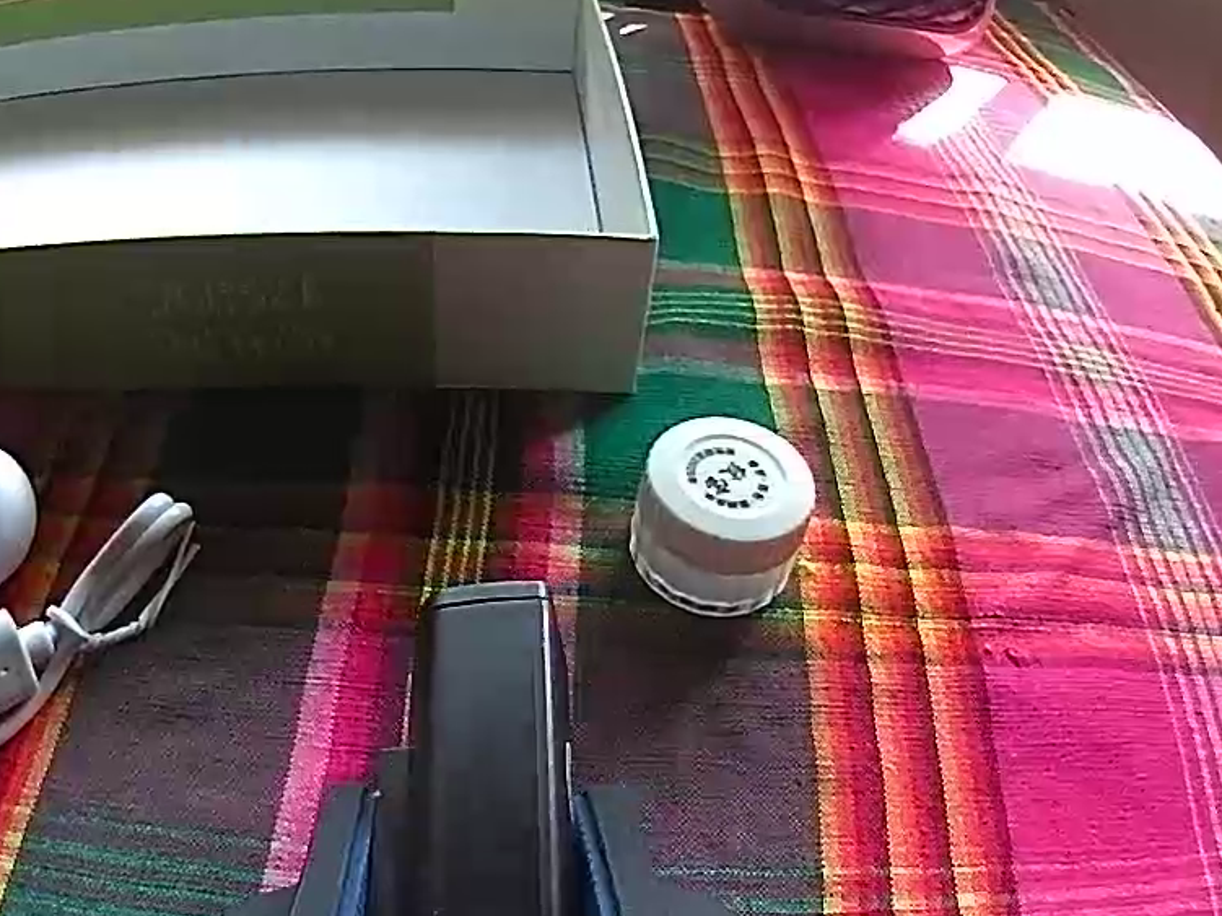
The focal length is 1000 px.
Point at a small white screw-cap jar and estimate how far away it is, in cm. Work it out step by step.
Location: (728, 490)
Edge pixels: (693, 610), (749, 423)
Span in the image = sqrt((749 - 693)**2 + (610 - 423)**2) = 195 px
Actual span ~ 3.1 cm
Depth = focal length * actual span / span in the image = 1000 * 3.1 / 195 = 15.9 cm
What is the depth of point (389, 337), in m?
0.175
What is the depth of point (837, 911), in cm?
12.4
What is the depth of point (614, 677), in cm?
14.8
